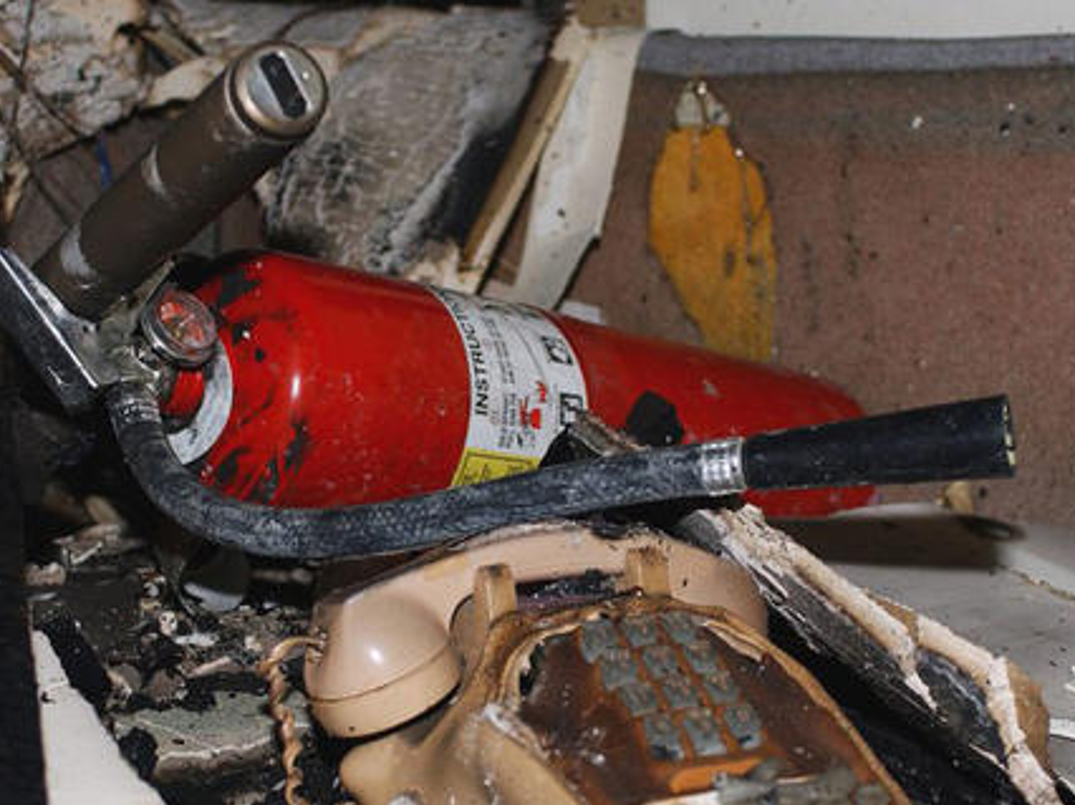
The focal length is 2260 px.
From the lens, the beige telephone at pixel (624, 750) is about 86.7 cm away.
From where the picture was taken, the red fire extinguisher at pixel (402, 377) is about 113.3 cm away.
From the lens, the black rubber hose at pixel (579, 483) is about 91.9 cm away.
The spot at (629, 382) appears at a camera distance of 127.3 cm.
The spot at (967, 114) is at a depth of 134.7 cm.
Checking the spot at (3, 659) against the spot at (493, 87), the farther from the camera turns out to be the spot at (493, 87).
